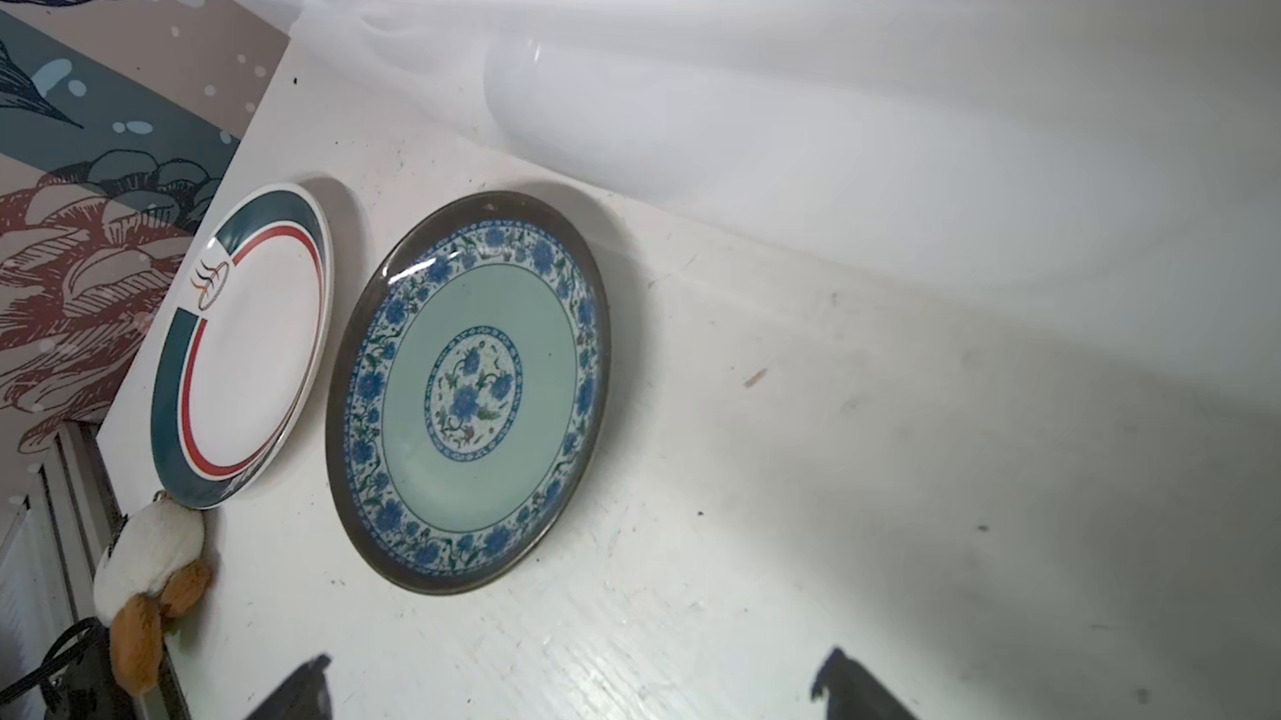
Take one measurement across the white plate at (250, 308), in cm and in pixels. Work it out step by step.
Actual size ≈ 17.9 cm
Edges: (214, 504), (267, 185)
Size in the image = sqrt((267 - 214)^2 + (504 - 185)^2) = 323 px
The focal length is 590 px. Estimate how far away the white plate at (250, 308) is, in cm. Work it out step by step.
Distance = focal length * actual size / size in the image = 590 * 17.9 / 323 = 32.7 cm
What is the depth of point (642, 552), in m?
0.19
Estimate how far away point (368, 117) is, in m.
0.35
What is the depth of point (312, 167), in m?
0.37
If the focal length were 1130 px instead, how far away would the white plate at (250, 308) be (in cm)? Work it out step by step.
Distance = focal length * actual size / size in the image = 1130 * 17.9 / 323 = 62.6 cm
